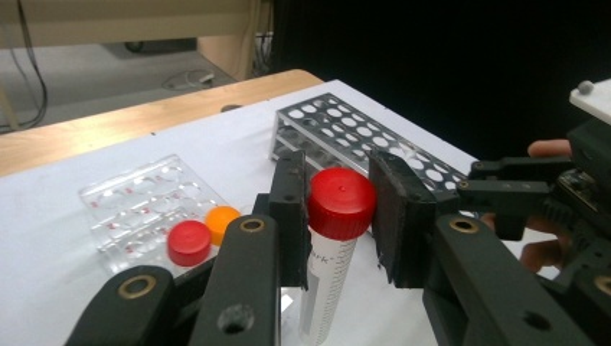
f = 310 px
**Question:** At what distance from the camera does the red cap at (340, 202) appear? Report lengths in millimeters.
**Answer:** 94

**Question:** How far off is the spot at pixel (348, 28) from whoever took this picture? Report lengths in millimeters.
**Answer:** 1241

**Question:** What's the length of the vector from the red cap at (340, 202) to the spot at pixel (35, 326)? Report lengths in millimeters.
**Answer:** 254

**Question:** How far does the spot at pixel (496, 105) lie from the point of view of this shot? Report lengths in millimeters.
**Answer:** 946

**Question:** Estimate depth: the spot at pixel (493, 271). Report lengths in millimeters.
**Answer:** 58

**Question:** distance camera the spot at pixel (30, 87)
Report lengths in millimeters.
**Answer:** 1526

